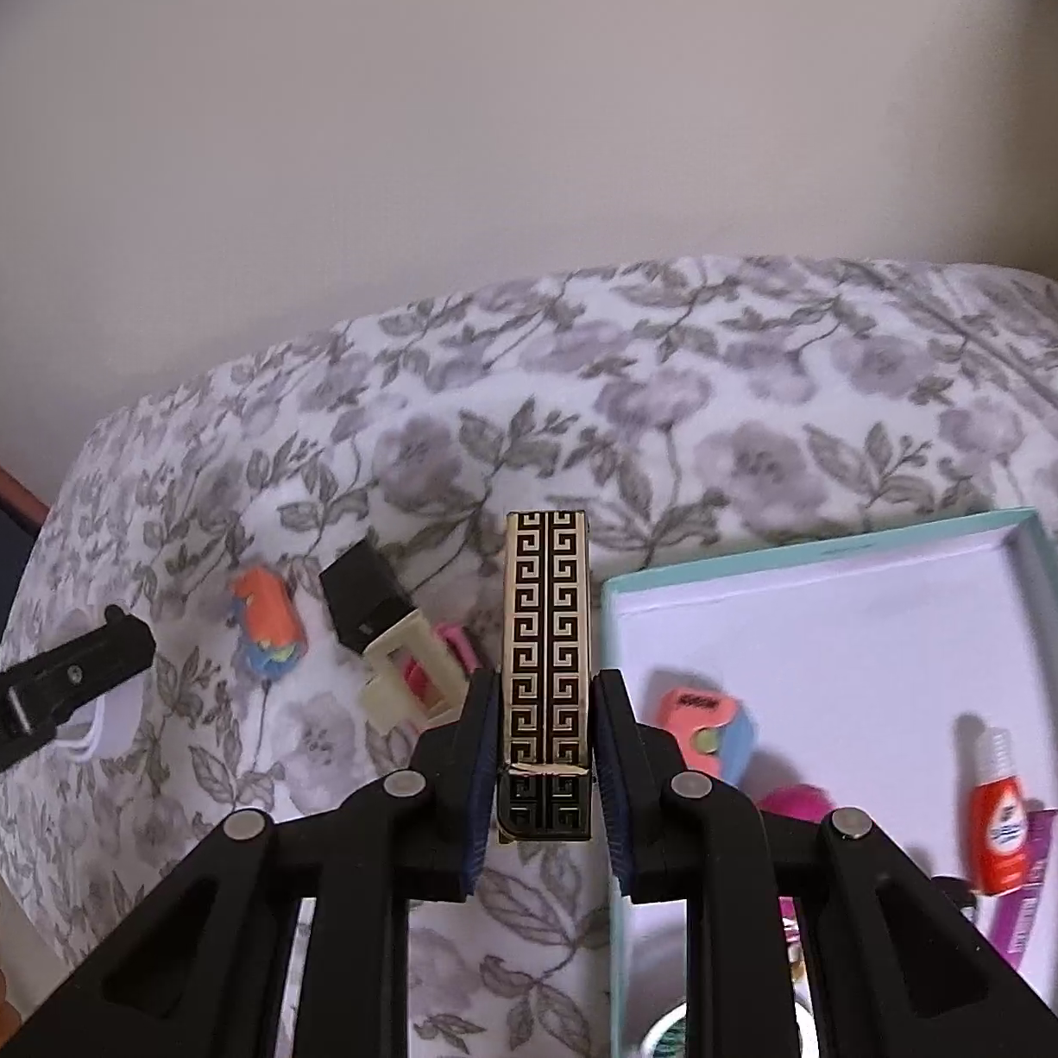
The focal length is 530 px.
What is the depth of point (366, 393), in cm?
39.6
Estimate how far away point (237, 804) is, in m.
0.258
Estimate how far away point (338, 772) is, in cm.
25.3
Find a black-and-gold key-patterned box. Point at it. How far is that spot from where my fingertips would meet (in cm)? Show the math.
Where the fingertips would meet: at (544, 690), depth ≈ 12.9 cm
Black-and-gold key-patterned box: at (546, 670), depth ≈ 11.5 cm
Ahead = object depth - fingertip depth = 11.5 - 12.9 = -1.4 cm
Right of the fingertips ≈ 0.0 cm
Down from the fingertips ≈ -0.9 cm
Distance = √(ahead² + right² + down²) = √((-1.4)² + 0.0² + (-0.9)²) = 1.7 cm
